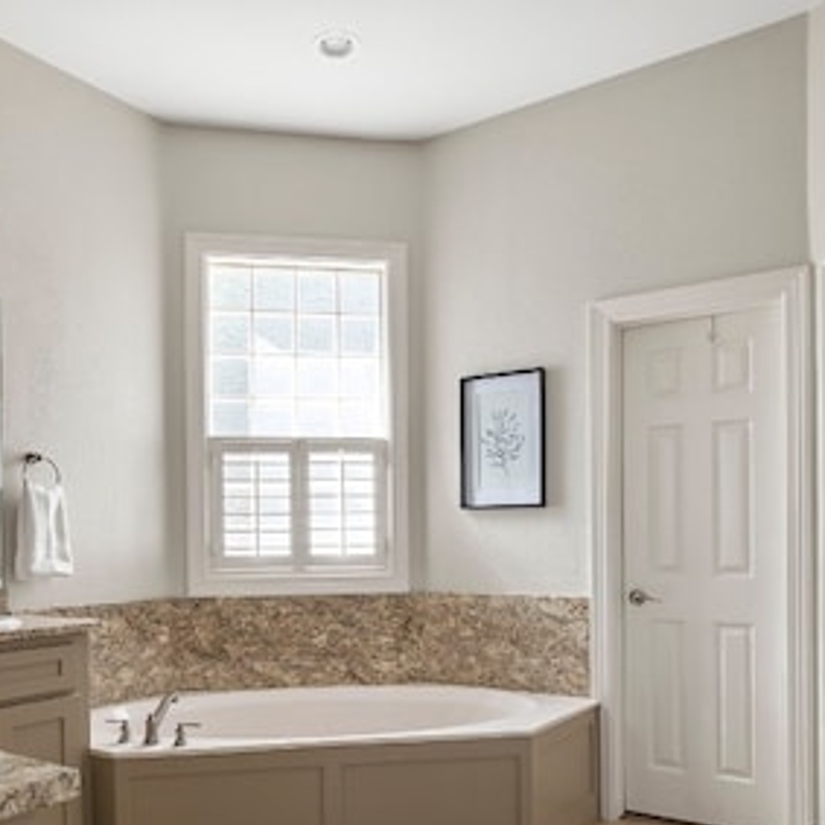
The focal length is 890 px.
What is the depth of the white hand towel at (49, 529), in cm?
323.6
